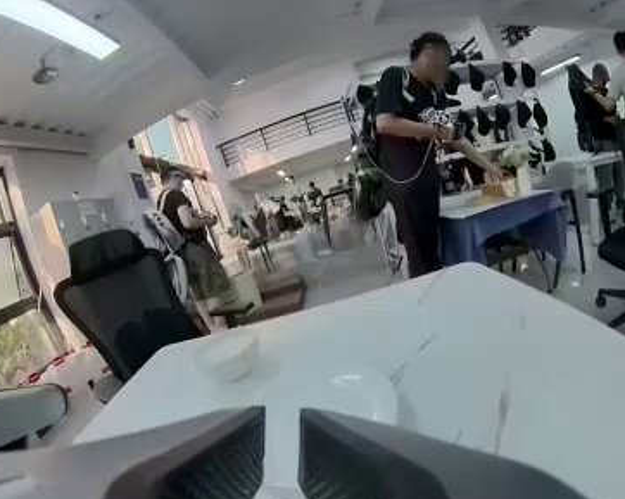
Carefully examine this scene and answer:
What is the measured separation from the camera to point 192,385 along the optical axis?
332 mm

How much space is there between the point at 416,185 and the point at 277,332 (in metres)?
1.203

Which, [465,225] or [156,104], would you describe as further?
[156,104]

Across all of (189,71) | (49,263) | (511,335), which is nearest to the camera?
(511,335)

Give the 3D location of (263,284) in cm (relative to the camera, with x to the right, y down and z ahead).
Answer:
(-58.1, 40.5, 303.3)

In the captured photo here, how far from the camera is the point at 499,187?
1490 millimetres

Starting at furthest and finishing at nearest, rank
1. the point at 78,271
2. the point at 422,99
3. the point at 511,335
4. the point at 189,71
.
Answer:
1. the point at 189,71
2. the point at 422,99
3. the point at 78,271
4. the point at 511,335

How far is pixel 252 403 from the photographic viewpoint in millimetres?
266

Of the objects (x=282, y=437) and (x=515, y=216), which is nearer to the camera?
(x=282, y=437)

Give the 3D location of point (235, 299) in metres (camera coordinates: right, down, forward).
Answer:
(-0.748, 0.483, 2.437)

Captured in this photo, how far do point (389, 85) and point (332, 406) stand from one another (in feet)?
4.770

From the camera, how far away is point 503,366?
0.210 meters

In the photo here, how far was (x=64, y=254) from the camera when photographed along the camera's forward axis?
181.8cm

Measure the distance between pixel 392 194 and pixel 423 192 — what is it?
16.7 centimetres

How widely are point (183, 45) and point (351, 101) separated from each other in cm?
175.2

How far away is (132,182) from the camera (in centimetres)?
356.9

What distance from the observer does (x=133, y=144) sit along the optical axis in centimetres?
387.2

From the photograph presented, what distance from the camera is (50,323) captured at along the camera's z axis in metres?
1.915

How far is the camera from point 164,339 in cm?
98.7

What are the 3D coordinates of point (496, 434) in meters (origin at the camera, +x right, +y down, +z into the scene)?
(0.142, 0.132, 0.147)

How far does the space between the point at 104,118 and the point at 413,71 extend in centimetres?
343.4

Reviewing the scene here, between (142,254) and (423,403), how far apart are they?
1.225 metres
